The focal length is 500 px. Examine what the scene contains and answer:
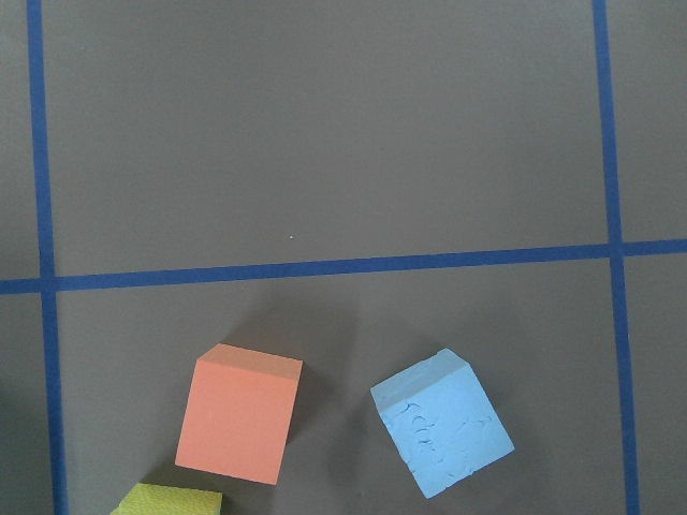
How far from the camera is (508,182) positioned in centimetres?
35.6

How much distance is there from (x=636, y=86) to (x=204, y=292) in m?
0.343

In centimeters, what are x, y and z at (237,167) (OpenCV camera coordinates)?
(-7.4, -6.4, 34.8)

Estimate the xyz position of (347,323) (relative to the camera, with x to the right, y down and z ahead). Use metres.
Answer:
(0.003, 0.045, 0.351)

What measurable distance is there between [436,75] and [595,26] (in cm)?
12.2

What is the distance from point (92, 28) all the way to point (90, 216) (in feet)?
0.429

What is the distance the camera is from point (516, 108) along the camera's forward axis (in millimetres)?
356

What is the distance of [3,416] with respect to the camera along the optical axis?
34.1 centimetres

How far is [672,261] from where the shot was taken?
1.182 ft

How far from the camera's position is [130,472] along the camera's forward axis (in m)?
0.344

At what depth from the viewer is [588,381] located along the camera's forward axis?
0.357 m

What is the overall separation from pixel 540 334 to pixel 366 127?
0.193 m

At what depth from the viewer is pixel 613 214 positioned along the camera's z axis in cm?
35.9

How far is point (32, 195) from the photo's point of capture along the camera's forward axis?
343 mm

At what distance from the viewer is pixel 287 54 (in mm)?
350

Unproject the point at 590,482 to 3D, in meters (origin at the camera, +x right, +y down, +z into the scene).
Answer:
(0.178, 0.160, 0.357)

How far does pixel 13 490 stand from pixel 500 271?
37.2 centimetres

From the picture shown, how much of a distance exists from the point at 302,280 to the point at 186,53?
17.8 cm
